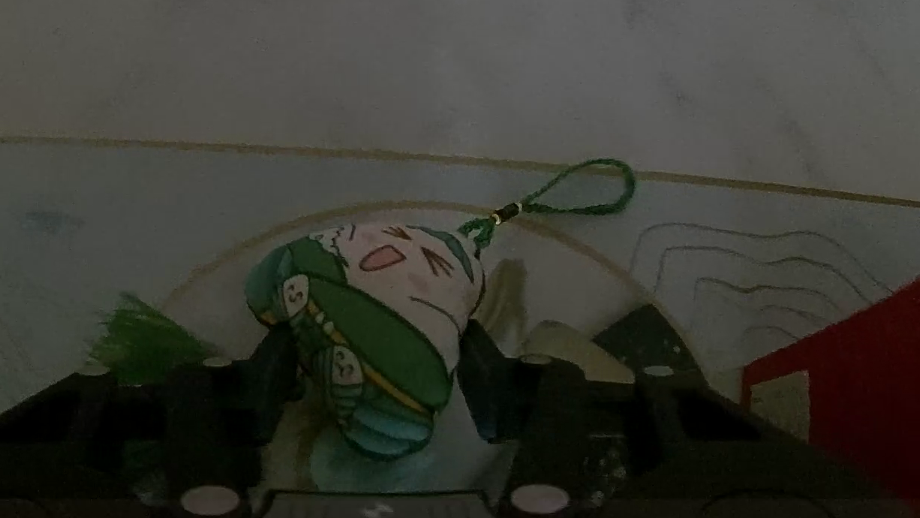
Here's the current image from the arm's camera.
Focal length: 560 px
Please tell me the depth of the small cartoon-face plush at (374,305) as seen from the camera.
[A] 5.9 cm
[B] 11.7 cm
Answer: [B] 11.7 cm
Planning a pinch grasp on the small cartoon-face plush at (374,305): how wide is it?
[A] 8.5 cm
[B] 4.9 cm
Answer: [B] 4.9 cm
